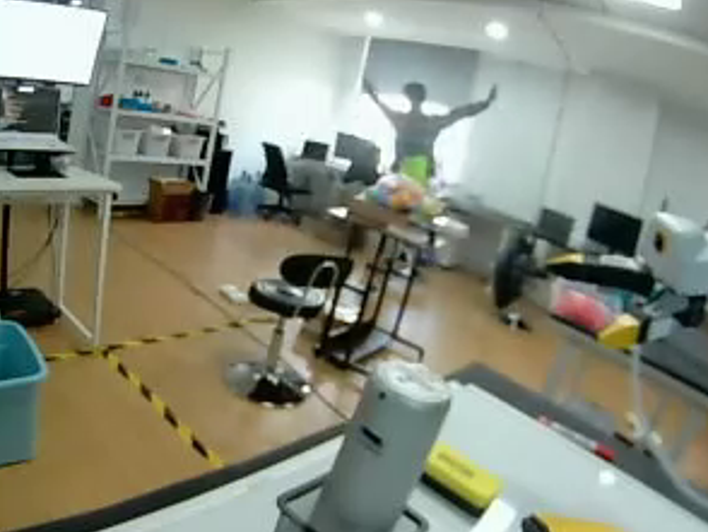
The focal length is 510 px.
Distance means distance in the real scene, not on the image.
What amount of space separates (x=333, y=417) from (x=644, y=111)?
4.135 m

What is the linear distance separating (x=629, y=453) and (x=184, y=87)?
16.749ft

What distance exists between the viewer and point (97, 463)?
1.362m

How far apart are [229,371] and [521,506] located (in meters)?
1.850

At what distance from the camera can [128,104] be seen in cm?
403.6

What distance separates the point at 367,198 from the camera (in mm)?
2439

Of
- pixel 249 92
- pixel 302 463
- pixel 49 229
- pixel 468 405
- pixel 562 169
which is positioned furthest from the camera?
pixel 249 92

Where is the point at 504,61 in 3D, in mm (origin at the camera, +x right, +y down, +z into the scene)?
(1625, -2067, 4794)

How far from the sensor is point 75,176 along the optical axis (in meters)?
1.845

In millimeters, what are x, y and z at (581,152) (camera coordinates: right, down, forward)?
(2241, -1091, 4514)

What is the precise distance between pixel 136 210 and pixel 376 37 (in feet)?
10.884

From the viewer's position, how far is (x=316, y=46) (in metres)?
5.722

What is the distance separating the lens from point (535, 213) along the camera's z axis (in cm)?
481.2

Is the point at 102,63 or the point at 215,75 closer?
the point at 102,63

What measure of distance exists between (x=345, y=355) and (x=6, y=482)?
5.851 ft

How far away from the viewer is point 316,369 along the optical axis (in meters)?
2.460

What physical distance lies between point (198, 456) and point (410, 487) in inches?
59.19

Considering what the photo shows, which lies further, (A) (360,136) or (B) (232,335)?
(A) (360,136)

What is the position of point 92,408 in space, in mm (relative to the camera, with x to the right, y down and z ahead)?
(-930, 516, 1616)

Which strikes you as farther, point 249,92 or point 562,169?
point 249,92

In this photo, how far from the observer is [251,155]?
5605 mm

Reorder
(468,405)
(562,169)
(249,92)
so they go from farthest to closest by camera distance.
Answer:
(249,92)
(562,169)
(468,405)

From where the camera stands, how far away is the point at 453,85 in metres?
5.094
